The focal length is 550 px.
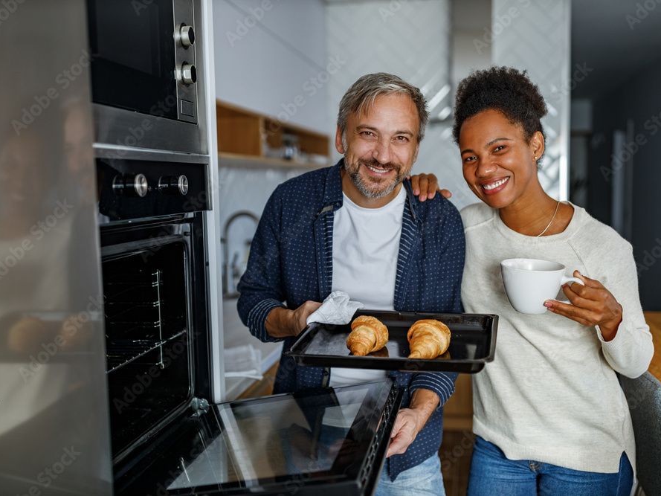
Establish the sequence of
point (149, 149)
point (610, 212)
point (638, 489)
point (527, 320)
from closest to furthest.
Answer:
1. point (149, 149)
2. point (527, 320)
3. point (638, 489)
4. point (610, 212)

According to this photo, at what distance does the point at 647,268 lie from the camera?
19.2 ft

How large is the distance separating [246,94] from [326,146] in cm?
126

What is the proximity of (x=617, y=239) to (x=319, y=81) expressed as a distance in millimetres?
2848

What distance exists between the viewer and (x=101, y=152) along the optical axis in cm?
75

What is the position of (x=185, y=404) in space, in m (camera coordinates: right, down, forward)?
(-0.29, 0.31, 1.11)

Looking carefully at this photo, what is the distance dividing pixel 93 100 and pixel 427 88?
128 inches

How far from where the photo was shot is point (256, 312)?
1.32 meters

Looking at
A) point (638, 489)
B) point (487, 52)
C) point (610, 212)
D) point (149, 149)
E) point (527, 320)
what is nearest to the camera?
point (149, 149)

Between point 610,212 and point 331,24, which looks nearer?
point 331,24

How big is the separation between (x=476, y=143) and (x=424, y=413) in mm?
621

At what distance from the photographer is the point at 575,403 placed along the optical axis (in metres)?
1.29

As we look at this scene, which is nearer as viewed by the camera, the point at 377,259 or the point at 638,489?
the point at 377,259

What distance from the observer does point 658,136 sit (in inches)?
210

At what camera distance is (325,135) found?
3.70 m

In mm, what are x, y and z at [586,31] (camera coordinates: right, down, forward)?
(1987, -1681, 4254)

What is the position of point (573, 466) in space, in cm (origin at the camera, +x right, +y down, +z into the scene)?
(57, 51, 128)

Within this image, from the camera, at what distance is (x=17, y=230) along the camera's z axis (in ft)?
2.34

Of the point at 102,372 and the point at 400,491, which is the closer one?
the point at 102,372

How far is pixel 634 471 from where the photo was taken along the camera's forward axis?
1.34 metres

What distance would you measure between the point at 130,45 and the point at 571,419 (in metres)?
1.21

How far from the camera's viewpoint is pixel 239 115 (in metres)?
2.53

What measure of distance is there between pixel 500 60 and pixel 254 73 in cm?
176
